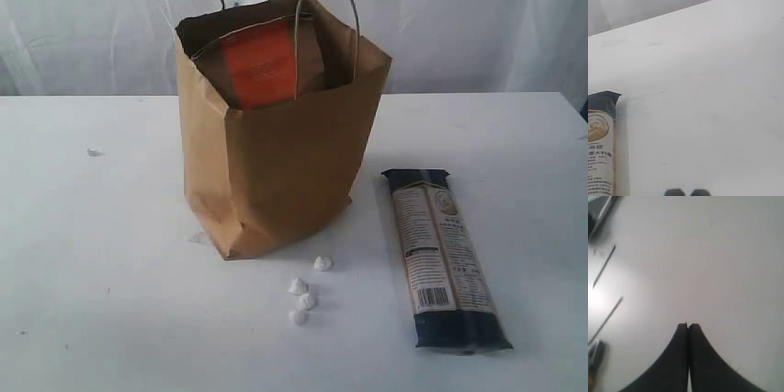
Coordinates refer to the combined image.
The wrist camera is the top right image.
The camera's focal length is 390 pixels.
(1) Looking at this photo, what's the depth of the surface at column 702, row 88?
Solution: 19.6 inches
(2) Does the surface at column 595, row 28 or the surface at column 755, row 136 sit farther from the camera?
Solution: The surface at column 595, row 28
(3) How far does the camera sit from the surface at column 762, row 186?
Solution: 13.4 inches
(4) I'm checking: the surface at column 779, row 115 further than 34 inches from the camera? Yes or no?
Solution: No
